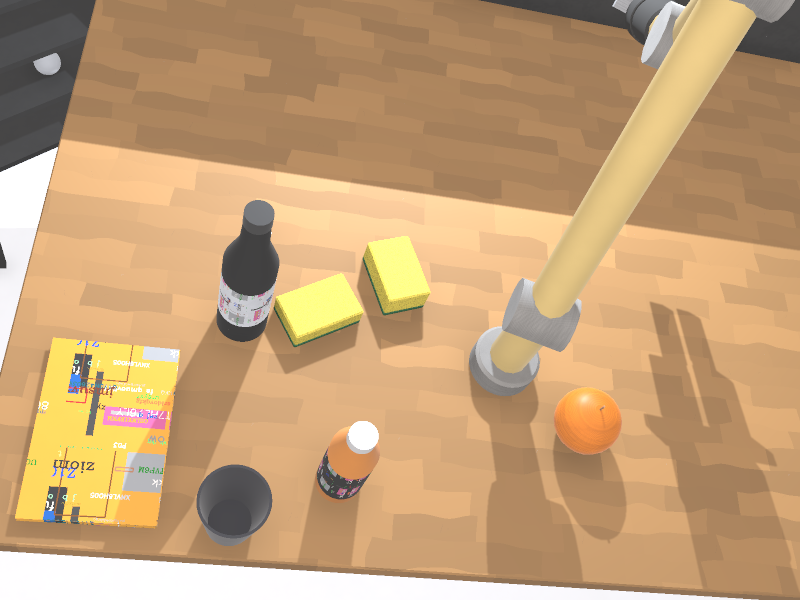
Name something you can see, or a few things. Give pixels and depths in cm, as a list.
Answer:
- sponge [318,310]: 105.3 cm

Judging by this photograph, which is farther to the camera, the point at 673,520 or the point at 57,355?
the point at 673,520

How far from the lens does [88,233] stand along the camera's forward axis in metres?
1.063

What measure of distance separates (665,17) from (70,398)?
0.733 m

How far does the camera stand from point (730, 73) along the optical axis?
58.18 inches

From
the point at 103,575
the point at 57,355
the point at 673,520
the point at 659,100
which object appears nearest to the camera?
the point at 659,100

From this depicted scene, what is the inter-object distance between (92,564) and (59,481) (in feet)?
2.828

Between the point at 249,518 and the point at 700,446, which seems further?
the point at 700,446

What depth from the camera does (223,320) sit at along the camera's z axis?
39.90 inches

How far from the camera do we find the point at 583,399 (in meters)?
1.032

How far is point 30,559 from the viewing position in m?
1.657

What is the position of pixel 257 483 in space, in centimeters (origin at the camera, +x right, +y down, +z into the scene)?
(-14.6, 18.8, 89.9)

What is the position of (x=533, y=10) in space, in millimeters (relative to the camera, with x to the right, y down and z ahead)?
(218, -473, 1437)

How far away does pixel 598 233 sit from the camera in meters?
0.870

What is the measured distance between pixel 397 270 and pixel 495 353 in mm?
159

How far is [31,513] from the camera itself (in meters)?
0.890

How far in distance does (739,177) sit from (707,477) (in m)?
0.510

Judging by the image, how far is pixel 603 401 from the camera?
1033 mm
